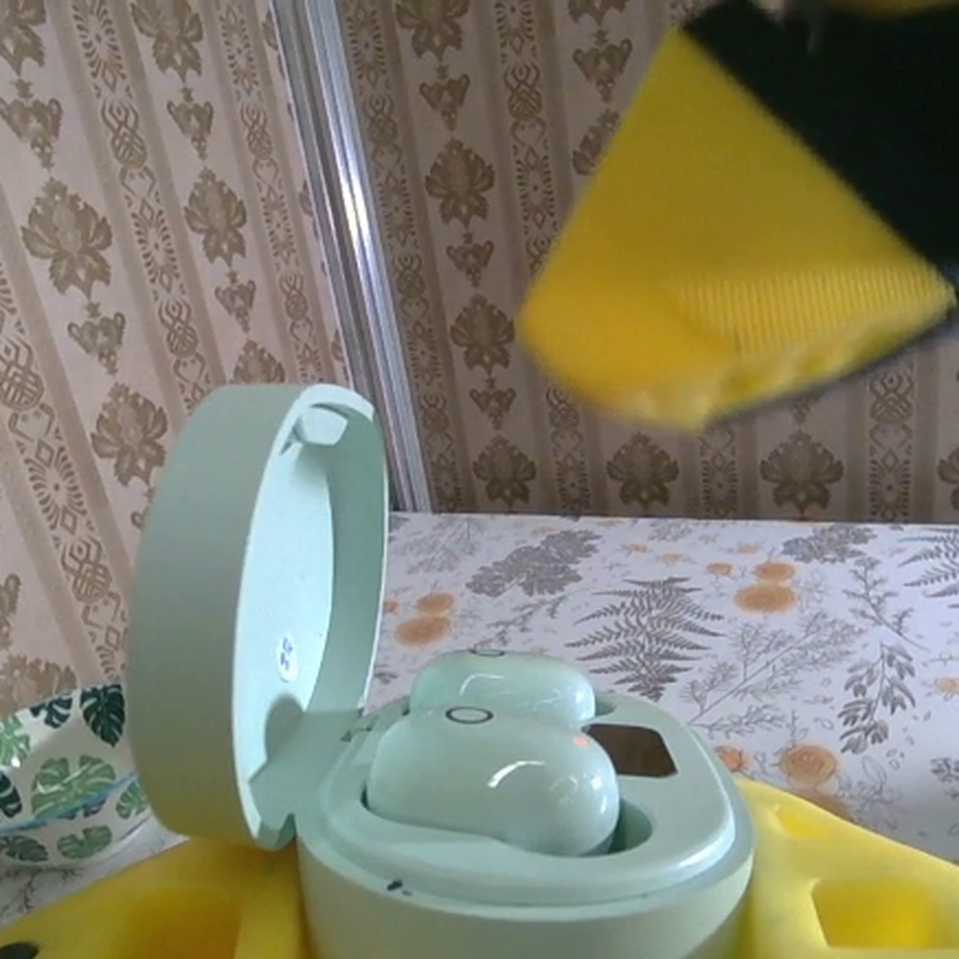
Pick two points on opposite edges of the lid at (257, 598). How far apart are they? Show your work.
Physical size ~ 3.4 cm
Opposite edges: (232, 839), (279, 387)
Size in pixels = sqrt((279 - 232)**2 + (839 - 387)**2) = 454 px
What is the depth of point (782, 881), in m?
0.07
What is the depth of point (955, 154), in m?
0.12
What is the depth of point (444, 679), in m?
0.09
